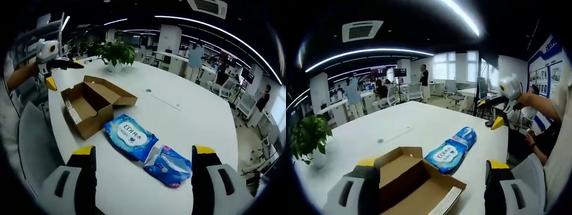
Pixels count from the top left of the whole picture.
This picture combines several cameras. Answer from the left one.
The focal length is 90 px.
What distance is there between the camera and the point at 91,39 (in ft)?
13.624

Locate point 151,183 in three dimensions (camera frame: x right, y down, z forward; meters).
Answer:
(0.024, 0.229, 0.209)

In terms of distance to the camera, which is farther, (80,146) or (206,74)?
(206,74)

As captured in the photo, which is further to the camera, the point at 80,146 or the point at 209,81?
the point at 209,81

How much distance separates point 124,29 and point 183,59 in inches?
197.28

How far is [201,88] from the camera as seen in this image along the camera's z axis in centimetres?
83.3

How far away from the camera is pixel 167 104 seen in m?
0.521

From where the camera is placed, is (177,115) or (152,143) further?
(177,115)

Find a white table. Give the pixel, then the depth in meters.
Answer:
[196, 118], 0.462 meters

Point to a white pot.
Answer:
(114, 67)

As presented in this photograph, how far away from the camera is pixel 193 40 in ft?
13.899

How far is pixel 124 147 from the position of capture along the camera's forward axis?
0.873 feet

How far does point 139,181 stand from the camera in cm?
21.0

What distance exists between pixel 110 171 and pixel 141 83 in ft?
1.940

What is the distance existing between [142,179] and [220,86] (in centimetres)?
253.0

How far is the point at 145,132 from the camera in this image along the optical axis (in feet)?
1.045

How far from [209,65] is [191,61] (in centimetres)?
345.7

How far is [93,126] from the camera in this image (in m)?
0.296

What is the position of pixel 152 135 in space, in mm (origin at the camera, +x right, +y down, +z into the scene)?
(31, 100, 307)
